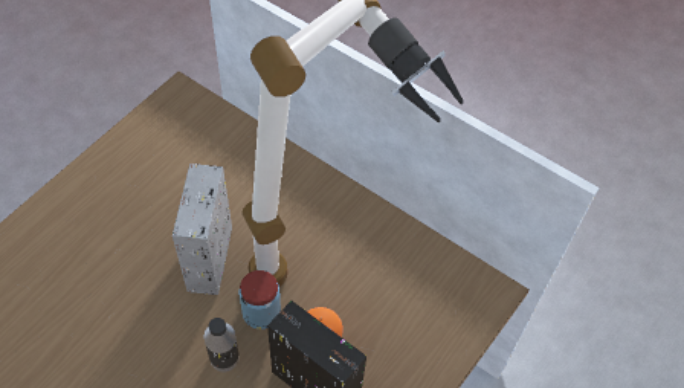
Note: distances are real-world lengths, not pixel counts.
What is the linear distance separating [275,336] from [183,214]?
28.1 centimetres

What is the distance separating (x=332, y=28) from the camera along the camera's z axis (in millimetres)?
1319

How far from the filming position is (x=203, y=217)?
1.43 metres

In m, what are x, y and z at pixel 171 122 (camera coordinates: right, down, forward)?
(-0.382, -0.158, 1.825)

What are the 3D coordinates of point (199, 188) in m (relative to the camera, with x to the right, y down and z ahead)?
(-0.259, -0.010, 1.469)

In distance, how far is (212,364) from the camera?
1.47 metres

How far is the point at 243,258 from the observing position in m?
1.63

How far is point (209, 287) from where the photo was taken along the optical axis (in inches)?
61.28

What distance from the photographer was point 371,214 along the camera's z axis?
1.70 m

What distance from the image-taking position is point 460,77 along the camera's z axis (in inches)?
114.97

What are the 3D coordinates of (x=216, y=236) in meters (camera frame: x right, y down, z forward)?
(-0.233, 0.078, 1.492)

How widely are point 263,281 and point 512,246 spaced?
2.014 ft

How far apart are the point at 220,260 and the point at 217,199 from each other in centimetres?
15.0

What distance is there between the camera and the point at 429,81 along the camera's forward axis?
9.524 feet

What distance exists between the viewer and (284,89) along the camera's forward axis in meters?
1.16

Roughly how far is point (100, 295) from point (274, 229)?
40.4 centimetres
